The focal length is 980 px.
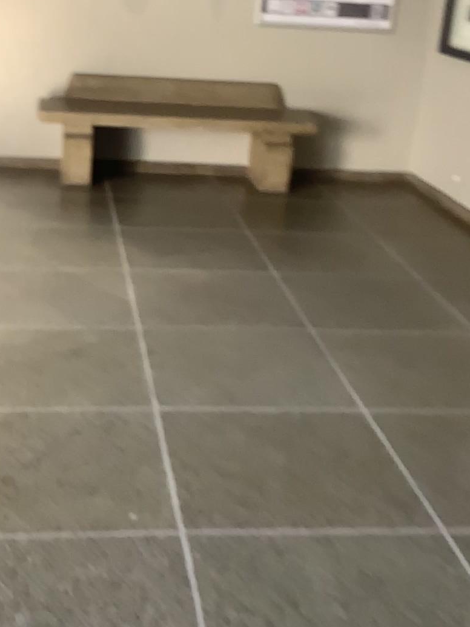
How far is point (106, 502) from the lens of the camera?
8.61 ft

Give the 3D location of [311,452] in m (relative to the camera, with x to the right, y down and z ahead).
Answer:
(0.23, 0.41, 2.99)

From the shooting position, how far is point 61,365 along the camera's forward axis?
3390 mm

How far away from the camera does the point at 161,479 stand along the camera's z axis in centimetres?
276

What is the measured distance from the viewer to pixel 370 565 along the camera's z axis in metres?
2.48

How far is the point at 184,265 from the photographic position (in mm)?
4514

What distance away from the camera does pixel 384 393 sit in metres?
3.44

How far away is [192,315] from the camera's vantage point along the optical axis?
3.94 metres

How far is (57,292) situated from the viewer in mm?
4044

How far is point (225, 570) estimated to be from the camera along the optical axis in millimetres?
2400
